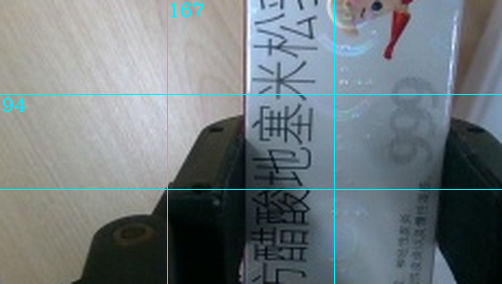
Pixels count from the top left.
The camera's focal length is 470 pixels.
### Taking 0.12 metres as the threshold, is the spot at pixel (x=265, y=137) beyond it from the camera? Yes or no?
No

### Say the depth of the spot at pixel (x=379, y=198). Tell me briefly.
0.091 metres from the camera.

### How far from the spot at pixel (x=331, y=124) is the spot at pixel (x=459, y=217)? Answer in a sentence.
They're about 0.029 metres apart.

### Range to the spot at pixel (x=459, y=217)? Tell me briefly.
Close to 0.083 metres.

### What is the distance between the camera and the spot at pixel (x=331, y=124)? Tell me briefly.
0.090 metres.

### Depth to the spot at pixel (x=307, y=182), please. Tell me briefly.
Close to 0.092 metres.

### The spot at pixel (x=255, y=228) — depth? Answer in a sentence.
I'd say 0.096 metres.

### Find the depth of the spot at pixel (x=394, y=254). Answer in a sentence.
The spot at pixel (x=394, y=254) sits about 0.093 metres away.

